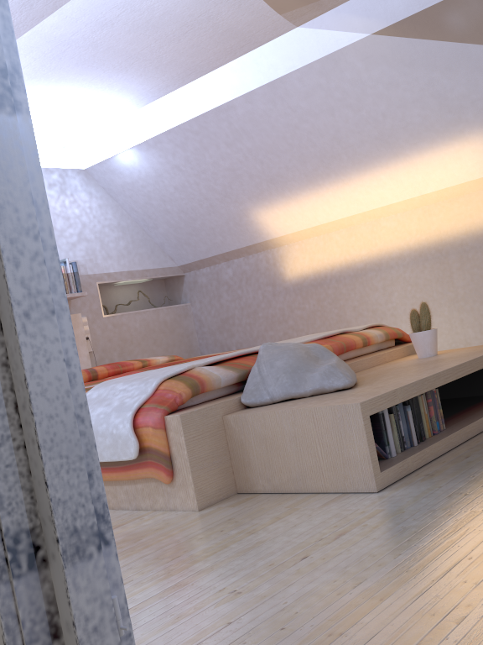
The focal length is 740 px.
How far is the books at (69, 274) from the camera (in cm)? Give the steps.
Opposite edges: (67, 258), (74, 294)
Actual size ≈ 28.3 cm
Size in the image = √((74 − 67)² + (294 − 258)²) = 37 px
Depth = focal length × actual size ÷ size in the image = 740 × 28.3 ÷ 37 = 566.0 cm
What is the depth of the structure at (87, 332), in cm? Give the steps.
Opposite edges: (84, 316), (90, 351)
Actual size ≈ 29.0 cm
Size in the image = √((90 − 84)² + (351 − 316)²) = 36 px
Depth = focal length × actual size ÷ size in the image = 740 × 29.0 ÷ 36 = 596.1 cm
